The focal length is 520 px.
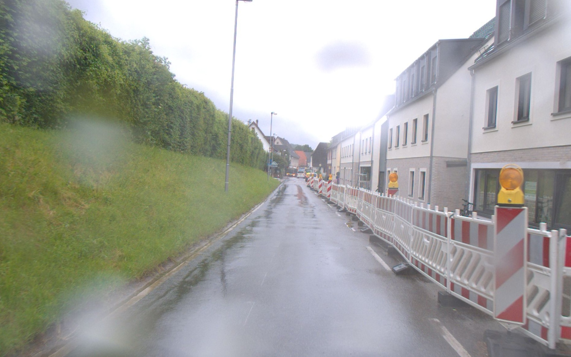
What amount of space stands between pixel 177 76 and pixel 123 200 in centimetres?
1392

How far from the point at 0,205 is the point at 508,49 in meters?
15.6

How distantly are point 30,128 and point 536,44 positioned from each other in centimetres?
1347

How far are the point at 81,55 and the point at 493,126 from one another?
43.4 feet

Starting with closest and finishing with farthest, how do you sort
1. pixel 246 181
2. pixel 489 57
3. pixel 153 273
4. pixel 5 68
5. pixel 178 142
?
1. pixel 153 273
2. pixel 5 68
3. pixel 489 57
4. pixel 178 142
5. pixel 246 181

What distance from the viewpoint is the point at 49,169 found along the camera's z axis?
8168 mm

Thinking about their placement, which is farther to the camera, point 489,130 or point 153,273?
point 489,130

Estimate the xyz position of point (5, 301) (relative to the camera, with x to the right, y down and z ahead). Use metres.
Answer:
(-2.51, 1.05, 4.68)

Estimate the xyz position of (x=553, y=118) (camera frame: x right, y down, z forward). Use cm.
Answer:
(707, -152, 1383)

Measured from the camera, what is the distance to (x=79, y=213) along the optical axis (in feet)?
25.5

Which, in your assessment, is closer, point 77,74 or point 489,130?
point 77,74

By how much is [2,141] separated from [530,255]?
727 cm

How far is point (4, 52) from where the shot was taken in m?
10.3

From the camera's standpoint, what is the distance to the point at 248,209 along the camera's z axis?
2120cm

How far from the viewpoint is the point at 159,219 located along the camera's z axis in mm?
10495

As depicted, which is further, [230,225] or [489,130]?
[489,130]

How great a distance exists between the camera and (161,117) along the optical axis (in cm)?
2327

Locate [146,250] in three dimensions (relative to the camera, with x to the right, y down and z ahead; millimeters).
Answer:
(-2192, 1073, 8214)

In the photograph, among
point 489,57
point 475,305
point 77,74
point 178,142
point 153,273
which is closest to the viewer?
point 475,305

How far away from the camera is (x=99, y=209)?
8.19 metres

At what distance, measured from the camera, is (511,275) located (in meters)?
4.87

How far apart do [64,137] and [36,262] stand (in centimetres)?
590

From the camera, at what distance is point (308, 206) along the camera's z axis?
230 feet
